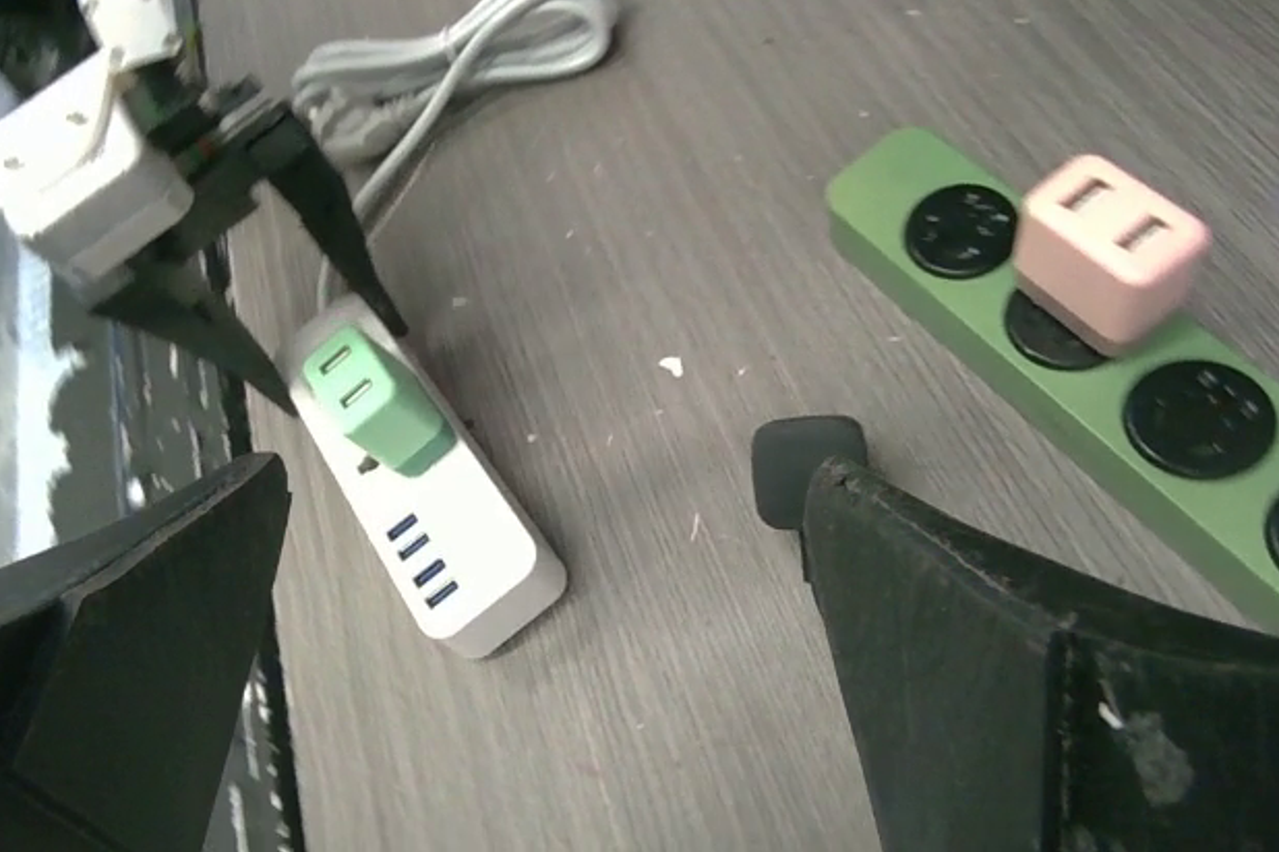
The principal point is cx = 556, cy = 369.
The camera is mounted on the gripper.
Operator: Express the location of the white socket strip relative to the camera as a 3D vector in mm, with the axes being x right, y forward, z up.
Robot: (-26, 301, -70)
